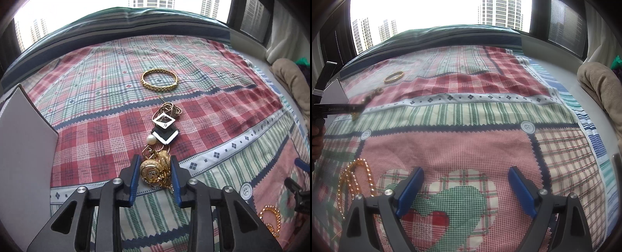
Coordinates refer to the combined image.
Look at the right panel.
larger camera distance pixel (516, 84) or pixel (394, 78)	pixel (394, 78)
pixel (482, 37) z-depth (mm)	409
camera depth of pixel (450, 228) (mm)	73
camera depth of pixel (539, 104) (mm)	181
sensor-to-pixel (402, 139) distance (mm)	133
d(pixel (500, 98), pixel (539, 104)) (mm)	78
